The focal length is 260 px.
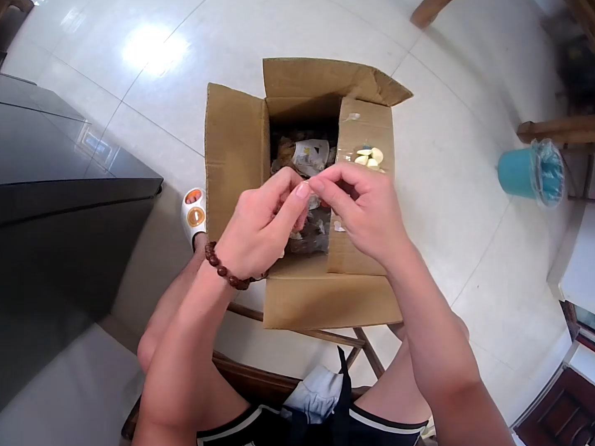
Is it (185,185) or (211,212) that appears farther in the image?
(185,185)

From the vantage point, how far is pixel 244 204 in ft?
0.86

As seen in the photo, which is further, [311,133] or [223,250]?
[311,133]

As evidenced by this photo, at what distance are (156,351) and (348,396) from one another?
39.8cm

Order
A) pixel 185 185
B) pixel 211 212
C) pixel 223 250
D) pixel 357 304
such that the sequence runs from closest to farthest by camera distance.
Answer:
pixel 223 250 → pixel 211 212 → pixel 357 304 → pixel 185 185

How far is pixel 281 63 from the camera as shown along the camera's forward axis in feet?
1.15

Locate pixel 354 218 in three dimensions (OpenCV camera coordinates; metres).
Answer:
(0.058, -0.005, 0.256)

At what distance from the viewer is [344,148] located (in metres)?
0.46

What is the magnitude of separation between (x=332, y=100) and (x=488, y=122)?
2.864 ft

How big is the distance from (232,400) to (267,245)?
0.31 meters

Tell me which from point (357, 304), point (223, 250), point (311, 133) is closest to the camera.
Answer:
point (223, 250)

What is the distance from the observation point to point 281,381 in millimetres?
432

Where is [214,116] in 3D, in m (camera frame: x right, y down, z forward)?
(-0.136, -0.174, 0.376)

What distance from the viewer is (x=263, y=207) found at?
0.828ft

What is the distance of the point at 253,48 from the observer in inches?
28.96

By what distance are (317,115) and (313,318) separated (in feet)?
1.44

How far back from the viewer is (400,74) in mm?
762

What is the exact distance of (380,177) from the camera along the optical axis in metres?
0.25

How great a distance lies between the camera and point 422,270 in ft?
0.85

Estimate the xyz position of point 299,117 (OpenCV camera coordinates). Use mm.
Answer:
(5, -252, 576)

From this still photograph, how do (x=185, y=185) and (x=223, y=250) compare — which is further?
(x=185, y=185)

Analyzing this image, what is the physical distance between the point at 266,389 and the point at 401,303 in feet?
1.08

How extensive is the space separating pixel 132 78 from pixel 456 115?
1.27m
